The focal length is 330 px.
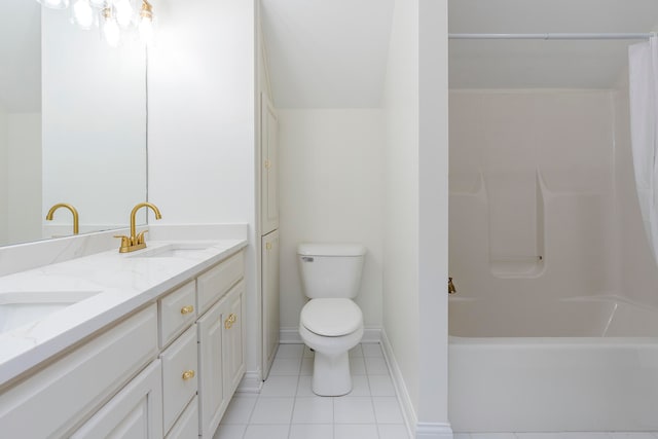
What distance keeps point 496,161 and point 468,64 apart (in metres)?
0.68

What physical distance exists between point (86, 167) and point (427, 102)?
144 centimetres

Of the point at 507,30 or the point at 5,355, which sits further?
the point at 507,30

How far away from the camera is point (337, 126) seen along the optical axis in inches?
93.3

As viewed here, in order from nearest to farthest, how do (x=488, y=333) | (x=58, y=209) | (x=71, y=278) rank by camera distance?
(x=71, y=278), (x=58, y=209), (x=488, y=333)

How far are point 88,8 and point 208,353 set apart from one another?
4.94 ft

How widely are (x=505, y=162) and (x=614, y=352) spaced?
1.31m

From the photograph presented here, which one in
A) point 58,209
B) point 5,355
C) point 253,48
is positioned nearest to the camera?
point 5,355

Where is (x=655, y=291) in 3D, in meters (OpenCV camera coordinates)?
(1.95, 0.43, 1.95)

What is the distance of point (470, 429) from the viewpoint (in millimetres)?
1431

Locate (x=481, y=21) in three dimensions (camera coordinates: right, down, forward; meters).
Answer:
(0.89, -1.15, 1.90)

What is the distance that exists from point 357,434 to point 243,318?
75cm

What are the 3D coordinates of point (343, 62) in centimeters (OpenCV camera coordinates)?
(10, -101, 211)

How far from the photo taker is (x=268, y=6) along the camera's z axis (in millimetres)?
1877

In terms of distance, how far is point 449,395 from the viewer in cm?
142

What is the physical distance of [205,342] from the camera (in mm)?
1180

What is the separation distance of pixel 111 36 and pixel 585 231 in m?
3.02

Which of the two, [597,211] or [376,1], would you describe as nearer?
[376,1]

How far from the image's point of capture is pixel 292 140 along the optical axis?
2.37 metres

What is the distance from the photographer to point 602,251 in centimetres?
224

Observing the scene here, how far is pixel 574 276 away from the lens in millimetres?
2244

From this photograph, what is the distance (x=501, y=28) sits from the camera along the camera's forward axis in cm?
193

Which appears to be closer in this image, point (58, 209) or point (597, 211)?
point (58, 209)
